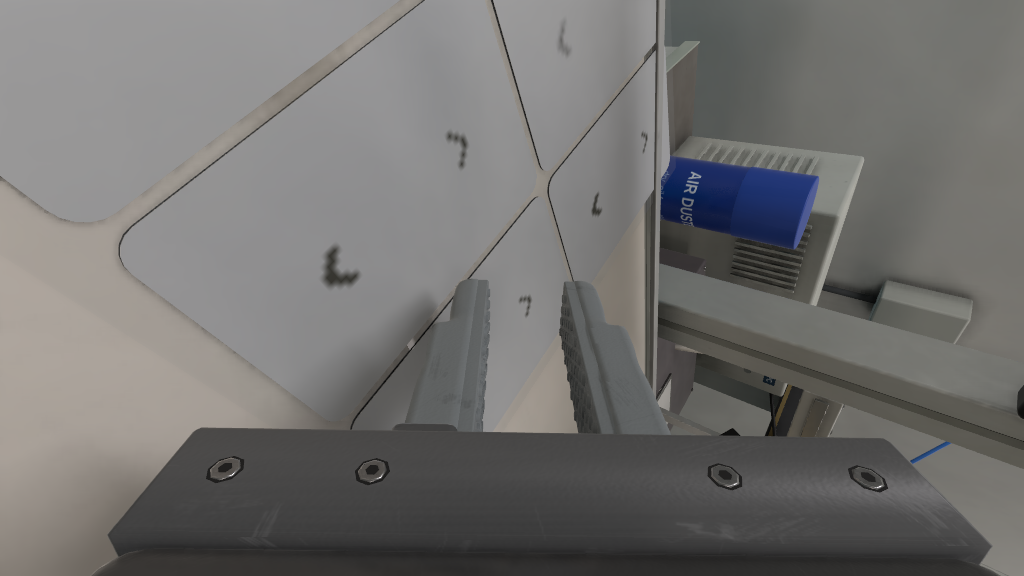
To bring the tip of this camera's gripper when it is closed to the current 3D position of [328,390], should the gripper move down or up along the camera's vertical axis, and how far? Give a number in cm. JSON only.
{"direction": "down", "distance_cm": 2.5}

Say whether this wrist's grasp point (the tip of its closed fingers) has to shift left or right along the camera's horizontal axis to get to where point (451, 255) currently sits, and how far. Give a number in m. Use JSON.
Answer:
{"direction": "left", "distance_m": 0.026}

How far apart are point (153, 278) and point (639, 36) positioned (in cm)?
23.0

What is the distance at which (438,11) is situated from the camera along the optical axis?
0.139 metres

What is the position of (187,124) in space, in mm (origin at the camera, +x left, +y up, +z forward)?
(66, 33, 98)

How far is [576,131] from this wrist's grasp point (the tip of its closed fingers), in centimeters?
9.6

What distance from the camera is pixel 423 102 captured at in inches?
5.66

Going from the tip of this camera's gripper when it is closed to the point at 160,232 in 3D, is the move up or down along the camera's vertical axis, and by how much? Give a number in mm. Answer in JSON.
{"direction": "up", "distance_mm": 18}

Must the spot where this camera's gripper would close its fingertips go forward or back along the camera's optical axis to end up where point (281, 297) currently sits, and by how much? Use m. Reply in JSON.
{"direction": "back", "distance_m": 0.038}

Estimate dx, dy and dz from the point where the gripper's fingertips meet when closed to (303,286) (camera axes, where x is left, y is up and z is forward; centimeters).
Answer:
(6.1, 0.7, -3.4)

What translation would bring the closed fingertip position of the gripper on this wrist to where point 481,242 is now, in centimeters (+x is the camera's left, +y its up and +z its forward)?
(1.6, 2.4, 2.2)

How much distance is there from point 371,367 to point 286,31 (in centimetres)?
9.8

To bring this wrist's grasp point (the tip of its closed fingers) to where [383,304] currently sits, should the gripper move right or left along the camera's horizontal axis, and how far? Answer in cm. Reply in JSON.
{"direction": "left", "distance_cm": 4.6}

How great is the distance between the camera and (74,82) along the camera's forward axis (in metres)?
0.083

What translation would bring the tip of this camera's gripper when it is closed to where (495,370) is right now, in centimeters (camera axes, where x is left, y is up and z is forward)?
(1.2, -3.2, 5.8)

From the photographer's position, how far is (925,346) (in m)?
0.347

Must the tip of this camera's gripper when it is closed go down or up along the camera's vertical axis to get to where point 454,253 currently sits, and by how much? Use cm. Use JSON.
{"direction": "up", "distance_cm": 1.9}

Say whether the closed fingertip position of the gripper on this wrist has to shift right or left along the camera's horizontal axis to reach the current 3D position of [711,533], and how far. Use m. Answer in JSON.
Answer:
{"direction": "right", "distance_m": 0.021}

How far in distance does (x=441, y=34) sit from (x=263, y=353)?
104mm

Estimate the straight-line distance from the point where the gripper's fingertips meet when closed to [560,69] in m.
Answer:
0.100
